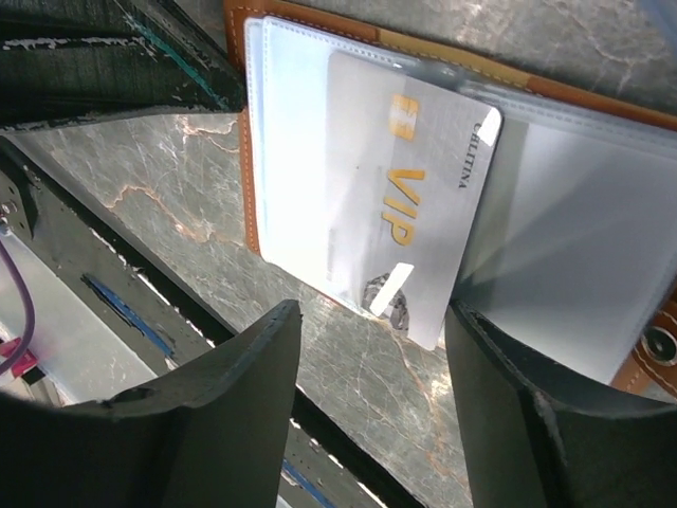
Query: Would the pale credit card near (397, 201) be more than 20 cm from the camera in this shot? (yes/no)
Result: no
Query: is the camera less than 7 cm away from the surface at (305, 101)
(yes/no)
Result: no
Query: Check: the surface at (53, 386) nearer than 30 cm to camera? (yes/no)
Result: no
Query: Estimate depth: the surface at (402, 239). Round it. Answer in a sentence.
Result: I'd say 15 cm.
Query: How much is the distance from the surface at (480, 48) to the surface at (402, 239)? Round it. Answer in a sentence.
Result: My estimate is 6 cm.
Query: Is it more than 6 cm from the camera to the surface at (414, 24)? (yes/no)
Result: yes
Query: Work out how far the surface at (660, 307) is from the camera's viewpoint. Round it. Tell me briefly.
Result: About 11 cm.
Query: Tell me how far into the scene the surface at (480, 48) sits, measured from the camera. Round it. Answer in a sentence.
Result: The camera is 11 cm from the surface at (480, 48).
